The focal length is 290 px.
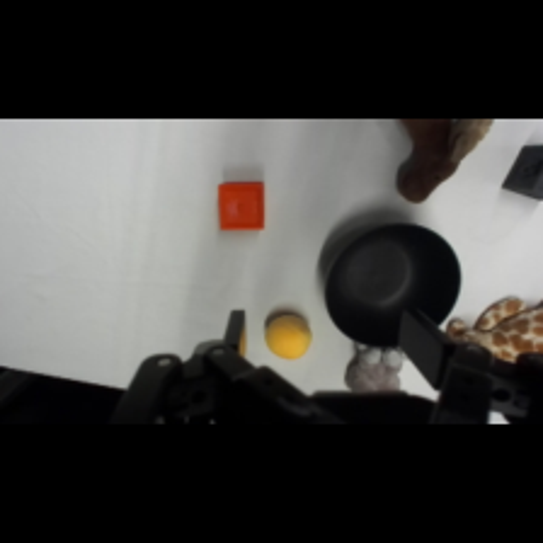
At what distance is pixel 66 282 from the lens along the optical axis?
0.456m

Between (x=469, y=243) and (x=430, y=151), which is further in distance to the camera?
(x=469, y=243)

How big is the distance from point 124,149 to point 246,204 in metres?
0.186

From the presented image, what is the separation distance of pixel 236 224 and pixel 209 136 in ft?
0.405

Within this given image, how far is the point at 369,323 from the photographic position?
1.406 ft

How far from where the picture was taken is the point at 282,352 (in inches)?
16.98

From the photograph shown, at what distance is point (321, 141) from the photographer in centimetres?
38.3

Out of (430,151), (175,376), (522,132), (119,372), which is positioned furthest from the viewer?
(119,372)

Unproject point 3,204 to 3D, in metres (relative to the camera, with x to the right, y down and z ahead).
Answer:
(-0.384, -0.101, 0.419)

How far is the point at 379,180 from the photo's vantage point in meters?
0.398

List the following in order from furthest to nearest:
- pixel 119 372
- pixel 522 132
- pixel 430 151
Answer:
pixel 119 372
pixel 522 132
pixel 430 151

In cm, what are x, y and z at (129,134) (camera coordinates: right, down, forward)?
(-18.8, -18.5, 38.5)

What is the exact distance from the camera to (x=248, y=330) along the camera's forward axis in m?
0.476

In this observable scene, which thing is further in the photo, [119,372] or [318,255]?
[119,372]

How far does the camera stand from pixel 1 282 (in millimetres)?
459

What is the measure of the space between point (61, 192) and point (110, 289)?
15.3 cm

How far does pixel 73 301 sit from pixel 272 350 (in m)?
0.326

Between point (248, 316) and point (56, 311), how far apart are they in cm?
31.0

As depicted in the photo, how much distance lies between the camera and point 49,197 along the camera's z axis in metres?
0.414

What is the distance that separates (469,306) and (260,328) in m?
0.327

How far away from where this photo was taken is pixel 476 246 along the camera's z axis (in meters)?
0.424

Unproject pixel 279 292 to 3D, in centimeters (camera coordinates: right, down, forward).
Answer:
(1.1, 2.6, 45.3)
